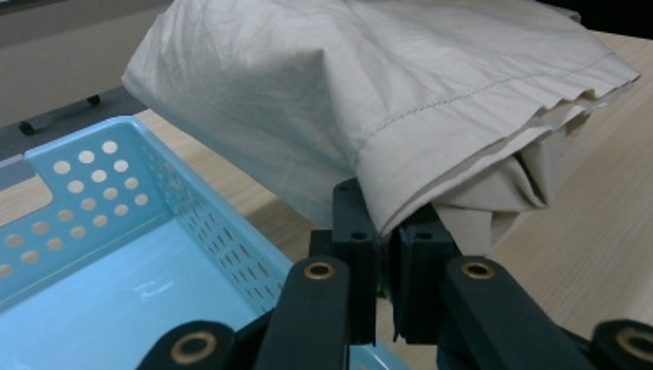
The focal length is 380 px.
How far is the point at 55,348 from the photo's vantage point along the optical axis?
22.6 centimetres

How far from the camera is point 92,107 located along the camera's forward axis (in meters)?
2.175

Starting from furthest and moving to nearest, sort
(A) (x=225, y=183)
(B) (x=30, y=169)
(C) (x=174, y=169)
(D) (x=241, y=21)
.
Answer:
(A) (x=225, y=183), (B) (x=30, y=169), (C) (x=174, y=169), (D) (x=241, y=21)

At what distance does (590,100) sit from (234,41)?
0.116m

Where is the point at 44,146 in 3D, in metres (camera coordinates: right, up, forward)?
(-0.177, 0.024, 0.245)

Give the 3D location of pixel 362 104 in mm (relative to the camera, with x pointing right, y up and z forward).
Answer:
(9, 20, 96)

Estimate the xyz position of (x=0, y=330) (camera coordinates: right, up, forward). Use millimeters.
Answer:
(-198, -89, 241)

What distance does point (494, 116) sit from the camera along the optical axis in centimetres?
9.6

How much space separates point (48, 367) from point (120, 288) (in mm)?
54

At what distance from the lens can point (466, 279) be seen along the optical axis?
0.222 ft

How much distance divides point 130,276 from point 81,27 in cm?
142.2

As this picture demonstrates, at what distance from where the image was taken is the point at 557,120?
102 mm

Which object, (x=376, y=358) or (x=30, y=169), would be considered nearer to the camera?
(x=376, y=358)

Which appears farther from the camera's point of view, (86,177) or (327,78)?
(86,177)

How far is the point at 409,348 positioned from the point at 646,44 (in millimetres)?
476

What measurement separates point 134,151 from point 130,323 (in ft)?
0.376

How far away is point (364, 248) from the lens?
0.257 ft

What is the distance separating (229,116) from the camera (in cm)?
15.2

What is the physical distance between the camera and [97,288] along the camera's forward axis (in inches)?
10.11

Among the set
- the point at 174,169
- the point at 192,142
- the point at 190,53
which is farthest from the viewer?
the point at 192,142

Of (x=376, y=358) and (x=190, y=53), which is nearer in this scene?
(x=376, y=358)

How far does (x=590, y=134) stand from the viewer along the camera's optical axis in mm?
312

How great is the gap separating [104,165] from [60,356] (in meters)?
0.119
